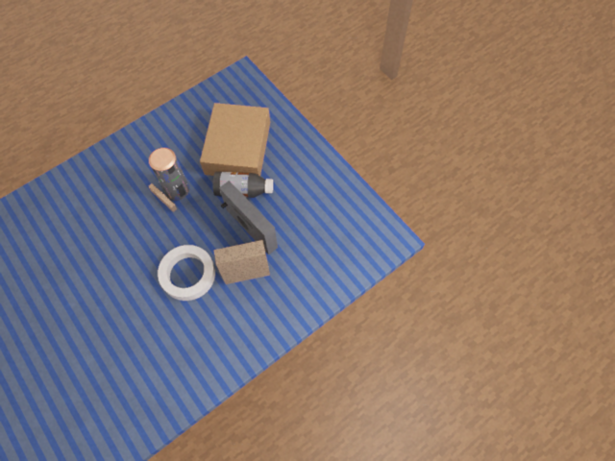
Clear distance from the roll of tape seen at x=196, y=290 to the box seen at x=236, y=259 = 2 cm
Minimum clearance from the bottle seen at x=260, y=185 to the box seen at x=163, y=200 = 9 cm
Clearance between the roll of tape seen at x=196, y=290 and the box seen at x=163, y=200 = 10 cm
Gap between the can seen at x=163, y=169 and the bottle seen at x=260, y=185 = 6 cm
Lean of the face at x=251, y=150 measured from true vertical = 90 degrees
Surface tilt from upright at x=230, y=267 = 0 degrees
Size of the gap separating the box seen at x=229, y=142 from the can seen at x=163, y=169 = 4 cm
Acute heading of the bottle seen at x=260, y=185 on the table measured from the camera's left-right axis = 3 degrees
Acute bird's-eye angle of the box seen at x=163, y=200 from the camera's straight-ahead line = 45 degrees
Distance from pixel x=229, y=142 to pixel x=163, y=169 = 18 cm
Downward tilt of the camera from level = 65 degrees
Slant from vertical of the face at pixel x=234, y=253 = 90 degrees
